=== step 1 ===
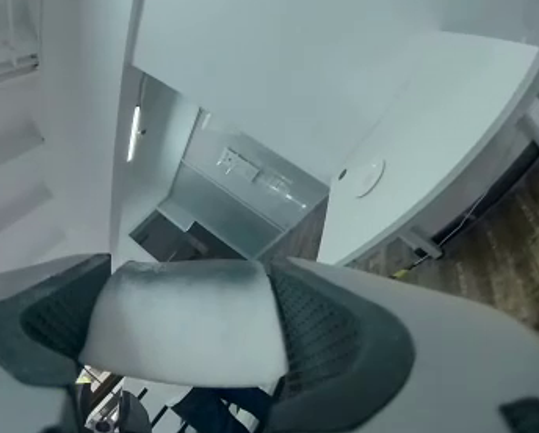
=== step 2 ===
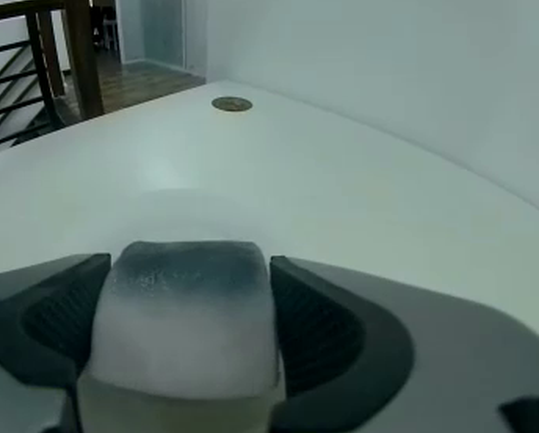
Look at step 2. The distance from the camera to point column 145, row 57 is 3.5 m.
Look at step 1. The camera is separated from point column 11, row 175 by 2.0 m.
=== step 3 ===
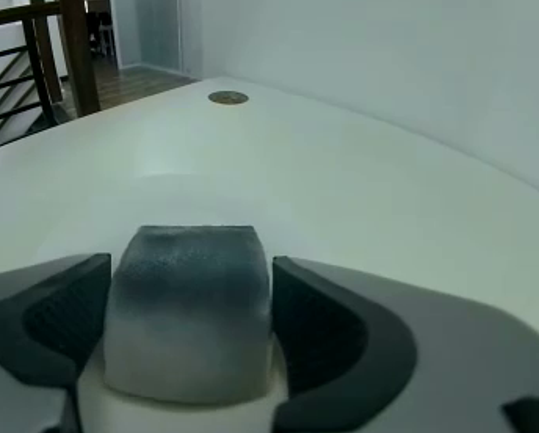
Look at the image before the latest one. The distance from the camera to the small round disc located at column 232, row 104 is 0.3 m.
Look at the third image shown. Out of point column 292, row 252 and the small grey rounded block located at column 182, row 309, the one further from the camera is point column 292, row 252.
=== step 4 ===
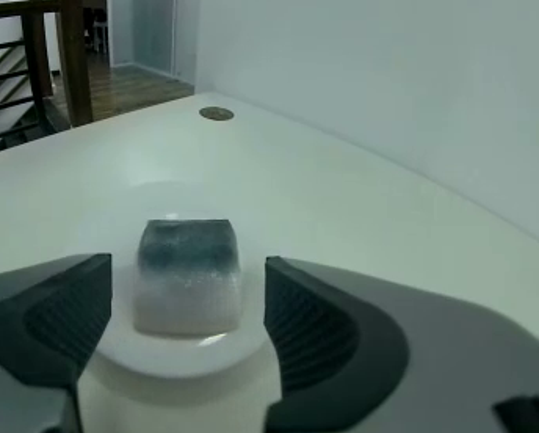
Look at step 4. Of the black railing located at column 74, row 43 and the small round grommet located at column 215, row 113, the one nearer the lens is the small round grommet.
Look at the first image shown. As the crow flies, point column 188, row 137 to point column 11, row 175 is 3.1 m.
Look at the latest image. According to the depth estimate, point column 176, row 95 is 2.7 m from the camera.
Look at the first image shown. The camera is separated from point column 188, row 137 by 4.0 m.
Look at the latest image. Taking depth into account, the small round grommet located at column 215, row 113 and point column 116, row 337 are 0.4 m apart.
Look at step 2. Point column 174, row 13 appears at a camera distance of 2.6 m.
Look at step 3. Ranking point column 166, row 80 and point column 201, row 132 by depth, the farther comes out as point column 166, row 80.
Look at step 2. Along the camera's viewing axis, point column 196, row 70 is 3.1 m out.
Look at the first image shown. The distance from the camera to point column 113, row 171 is 1.9 m.
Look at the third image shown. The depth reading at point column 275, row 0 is 0.3 m.
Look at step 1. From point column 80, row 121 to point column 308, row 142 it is 2.0 m.
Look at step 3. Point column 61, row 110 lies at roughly 1.7 m from the camera.
